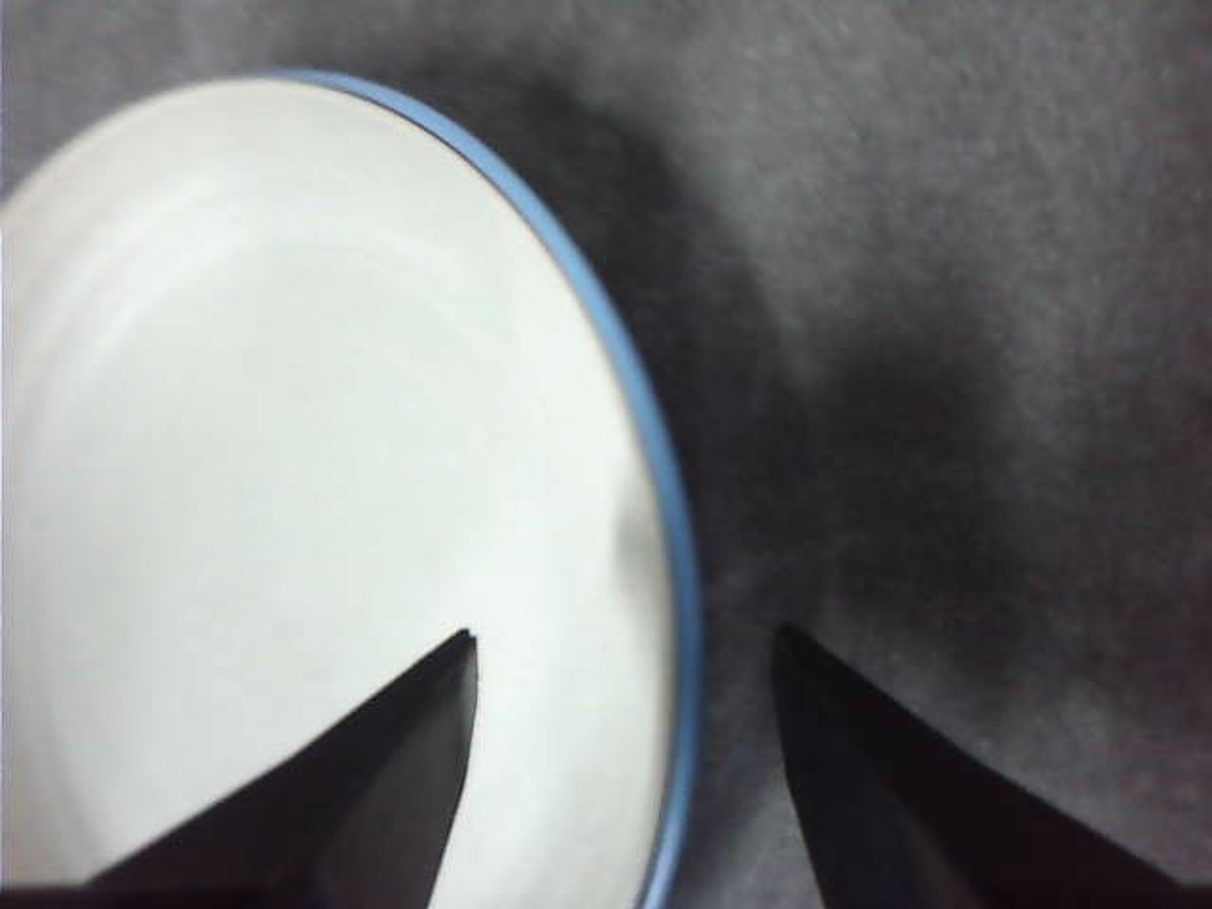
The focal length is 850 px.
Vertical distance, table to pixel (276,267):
1.5 cm
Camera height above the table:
13.5 cm
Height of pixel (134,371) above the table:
1.6 cm
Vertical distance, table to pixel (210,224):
2.1 cm
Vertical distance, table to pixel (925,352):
0.0 cm
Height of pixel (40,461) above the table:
2.1 cm
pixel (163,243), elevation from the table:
2.2 cm
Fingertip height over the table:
2.7 cm
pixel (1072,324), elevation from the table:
0.0 cm
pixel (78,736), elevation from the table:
1.9 cm
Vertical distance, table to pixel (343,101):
3.0 cm
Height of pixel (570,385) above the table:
2.1 cm
